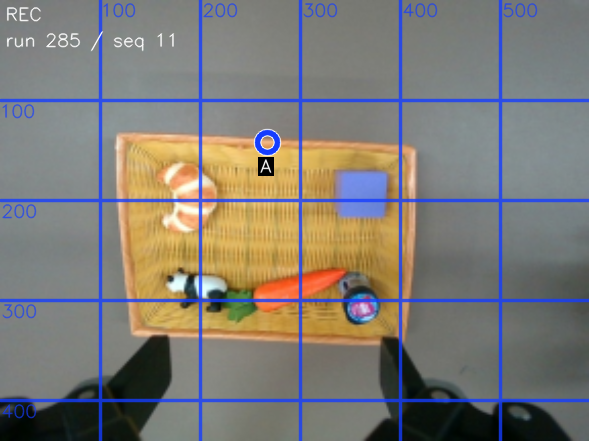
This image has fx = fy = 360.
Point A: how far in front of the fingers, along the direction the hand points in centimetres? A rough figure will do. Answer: Counting only the direction the gripper points, point A is ahead of the jaw tips by 31 cm.
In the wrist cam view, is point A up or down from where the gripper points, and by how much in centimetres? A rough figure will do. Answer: In tool coordinates, the vertical delta from the gripper's pointing axis to point A is 14 cm up.
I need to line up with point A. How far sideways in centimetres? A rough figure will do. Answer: Taken left-right from the claw, point A is located 3 cm to the left.
